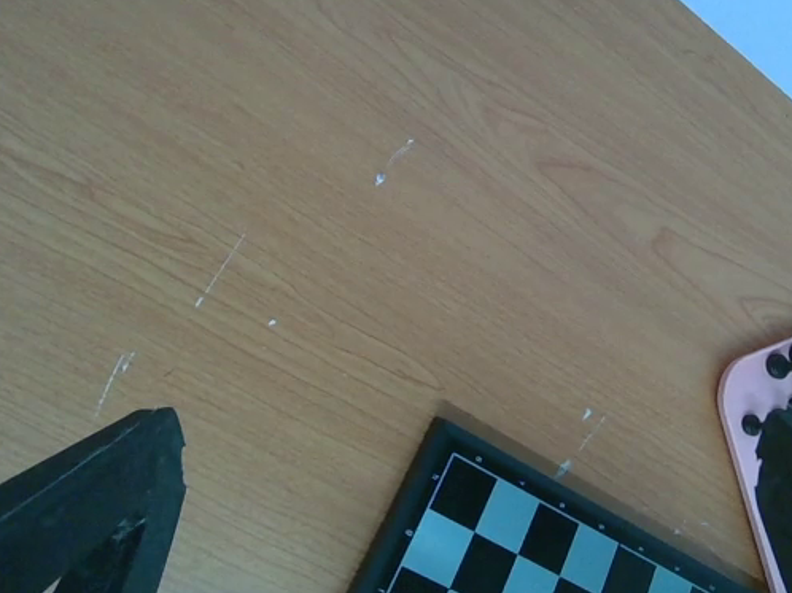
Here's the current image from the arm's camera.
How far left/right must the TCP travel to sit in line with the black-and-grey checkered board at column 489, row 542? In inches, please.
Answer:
0.4 inches to the right
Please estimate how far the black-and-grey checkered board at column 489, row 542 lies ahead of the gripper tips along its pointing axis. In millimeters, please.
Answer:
Approximately 174 millimeters
